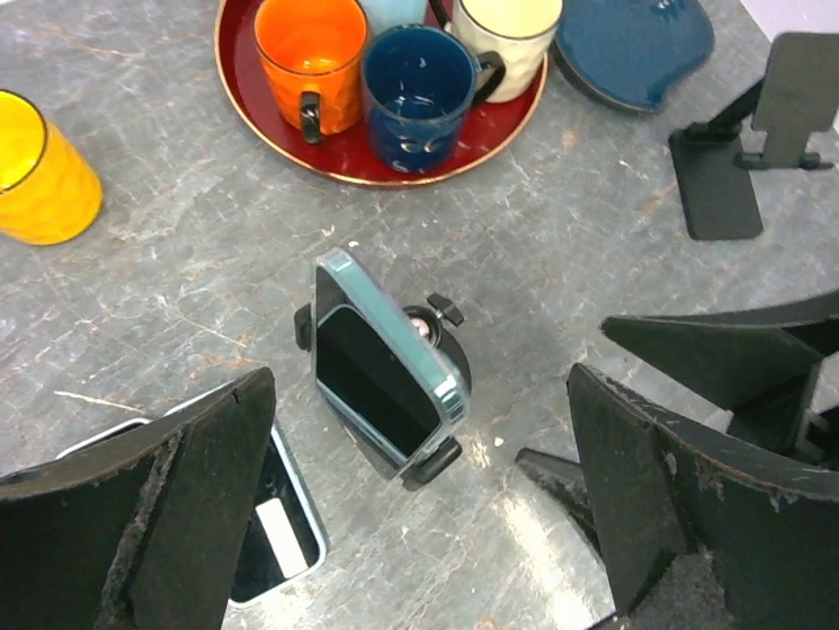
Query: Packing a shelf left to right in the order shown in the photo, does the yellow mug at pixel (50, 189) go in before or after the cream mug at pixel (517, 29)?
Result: before
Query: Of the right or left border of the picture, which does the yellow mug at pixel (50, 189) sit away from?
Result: right
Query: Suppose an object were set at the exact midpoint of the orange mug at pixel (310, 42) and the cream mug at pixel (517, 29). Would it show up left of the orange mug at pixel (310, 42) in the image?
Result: no
